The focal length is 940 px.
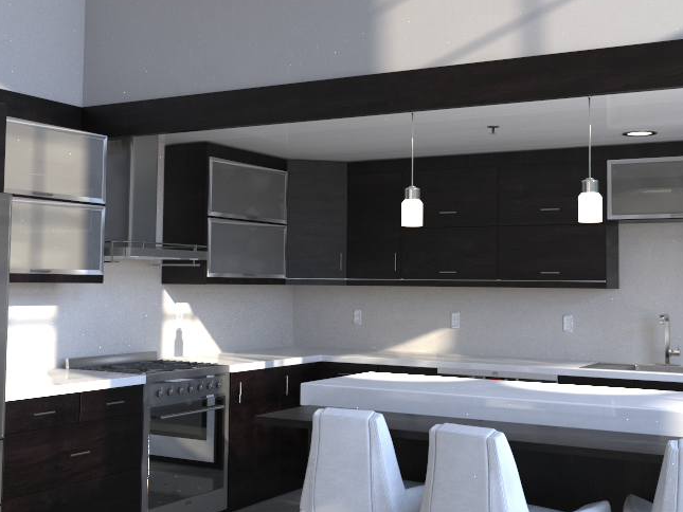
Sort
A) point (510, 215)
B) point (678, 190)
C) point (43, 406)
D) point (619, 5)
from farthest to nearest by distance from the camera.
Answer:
point (510, 215) > point (678, 190) > point (43, 406) > point (619, 5)

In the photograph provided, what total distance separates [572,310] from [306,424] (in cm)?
332

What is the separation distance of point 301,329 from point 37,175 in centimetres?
310

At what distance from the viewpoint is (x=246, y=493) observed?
5.80m

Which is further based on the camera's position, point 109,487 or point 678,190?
point 678,190

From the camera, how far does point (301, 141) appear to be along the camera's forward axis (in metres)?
5.95

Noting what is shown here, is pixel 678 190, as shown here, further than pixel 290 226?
No

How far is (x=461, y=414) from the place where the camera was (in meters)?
3.63

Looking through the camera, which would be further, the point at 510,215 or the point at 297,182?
the point at 297,182

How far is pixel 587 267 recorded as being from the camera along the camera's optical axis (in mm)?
5982

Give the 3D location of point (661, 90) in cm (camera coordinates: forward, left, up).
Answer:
(427, -147, 76)

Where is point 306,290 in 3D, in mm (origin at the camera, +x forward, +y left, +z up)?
(7424, 275, -270)

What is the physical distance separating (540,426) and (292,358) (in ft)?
9.86

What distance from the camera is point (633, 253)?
6.16 m

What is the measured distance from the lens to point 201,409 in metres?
5.36

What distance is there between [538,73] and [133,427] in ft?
8.92

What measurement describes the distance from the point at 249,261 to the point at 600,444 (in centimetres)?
366

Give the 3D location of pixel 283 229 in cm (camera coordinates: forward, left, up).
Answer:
(671, 42, 19)

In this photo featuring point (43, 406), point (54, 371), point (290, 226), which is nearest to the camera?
point (43, 406)

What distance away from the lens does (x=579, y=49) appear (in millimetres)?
4025

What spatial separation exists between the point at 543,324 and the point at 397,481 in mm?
3437

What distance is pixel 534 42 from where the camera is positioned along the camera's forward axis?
13.5ft

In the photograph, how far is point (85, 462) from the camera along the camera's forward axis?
15.2 feet
